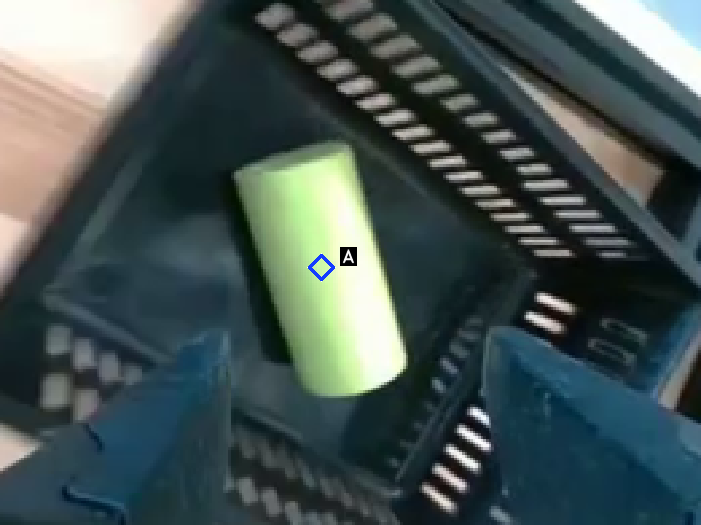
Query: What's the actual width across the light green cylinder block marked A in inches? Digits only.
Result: 1.2
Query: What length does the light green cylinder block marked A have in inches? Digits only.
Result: 2.6
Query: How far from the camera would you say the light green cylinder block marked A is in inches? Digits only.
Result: 7.3
